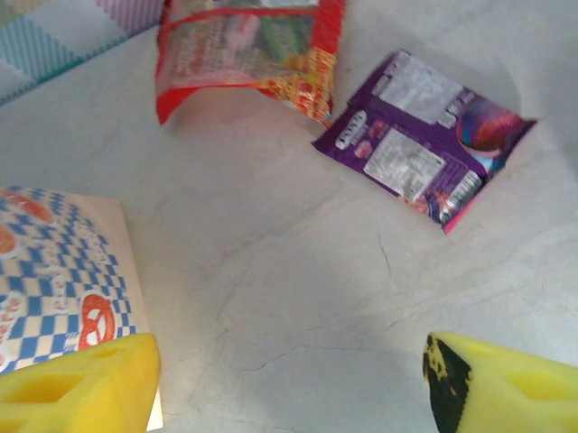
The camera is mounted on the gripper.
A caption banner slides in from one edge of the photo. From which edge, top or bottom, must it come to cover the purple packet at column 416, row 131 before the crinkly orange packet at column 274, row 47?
bottom
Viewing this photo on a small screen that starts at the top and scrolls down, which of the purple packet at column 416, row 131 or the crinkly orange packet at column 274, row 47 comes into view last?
the purple packet
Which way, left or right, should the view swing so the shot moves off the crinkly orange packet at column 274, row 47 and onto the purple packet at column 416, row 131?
right
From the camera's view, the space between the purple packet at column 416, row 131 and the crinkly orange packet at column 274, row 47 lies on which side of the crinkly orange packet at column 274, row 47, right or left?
right
